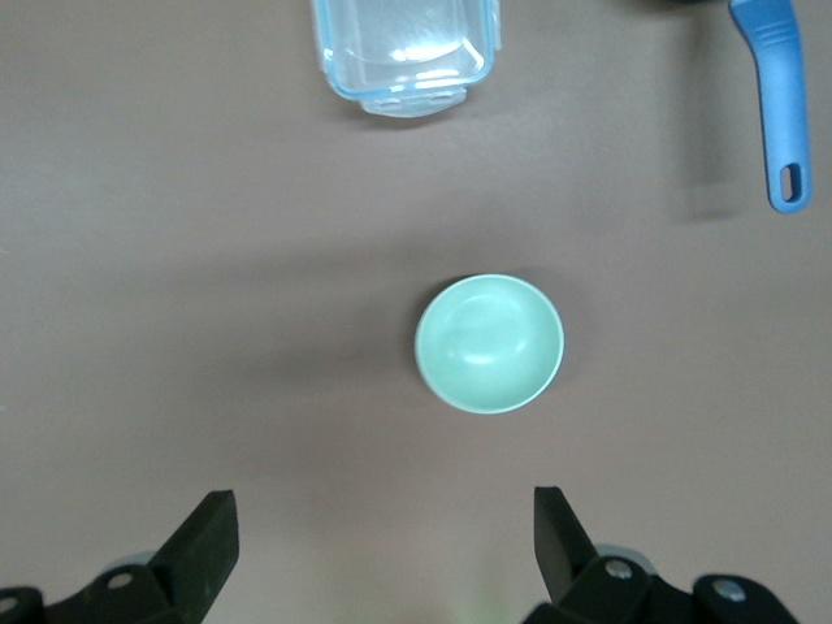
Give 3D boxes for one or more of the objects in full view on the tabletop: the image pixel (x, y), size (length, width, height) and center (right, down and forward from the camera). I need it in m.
mint green bowl: [492, 343], [0.138, 0.131, 0.034], [0.071, 0.031, 0.500] m

